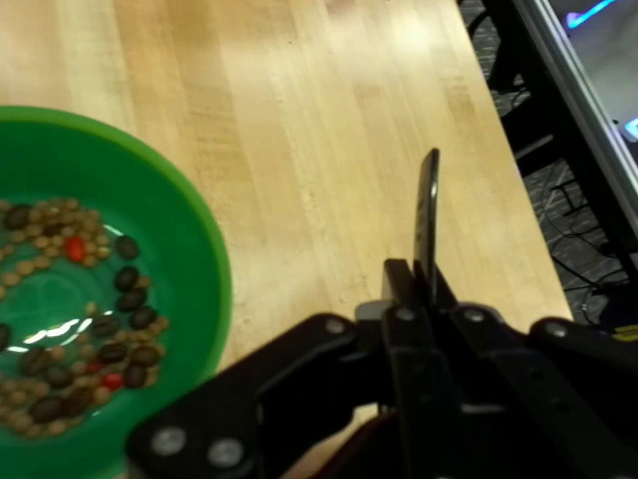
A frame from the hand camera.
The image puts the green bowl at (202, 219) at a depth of 18.1 cm.
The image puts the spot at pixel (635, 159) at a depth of 62.3 cm.
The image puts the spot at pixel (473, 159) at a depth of 33.5 cm.
